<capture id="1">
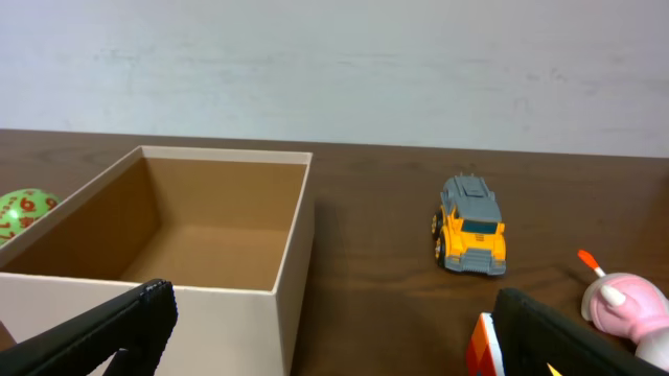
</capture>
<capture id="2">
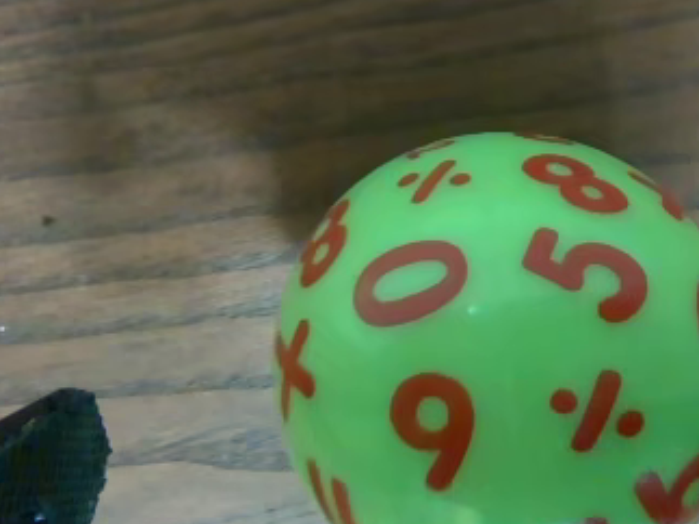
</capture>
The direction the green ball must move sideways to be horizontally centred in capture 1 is right.
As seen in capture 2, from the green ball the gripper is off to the left.
